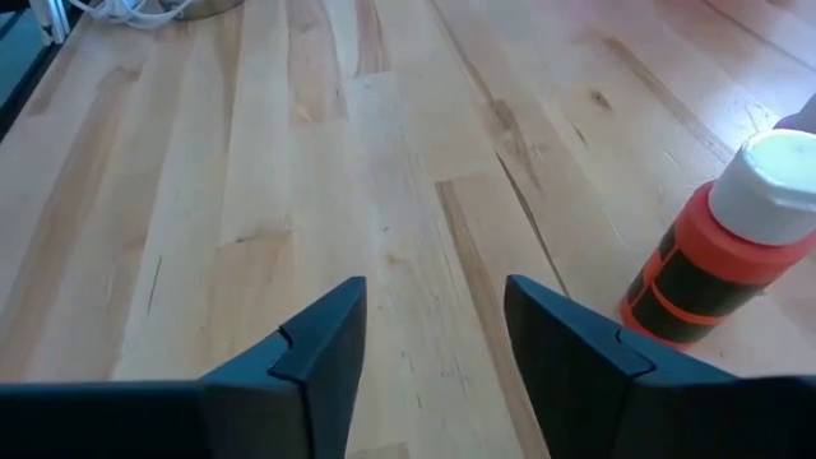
Question: Suppose two grippers wait at opposite side edges of the image. Which one, left or right, has the shorter reach to the bottle at (741, 235)? Format: JSON
Answer: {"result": "right"}

Question: Within the frame, could more equal-width items be lined up side by side to the left of the white cap at (763, 191) than to its right? Format: JSON
Answer: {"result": "yes"}

Question: If the picture stays fixed, which way must the frame move to put the bottle at (741, 235) in the centre, right or left? Format: JSON
Answer: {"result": "right"}

Question: Compared with panning right, does panning the camera left carry more or less chance of the white cap at (763, 191) blocking the middle of the view? Format: JSON
Answer: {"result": "less"}

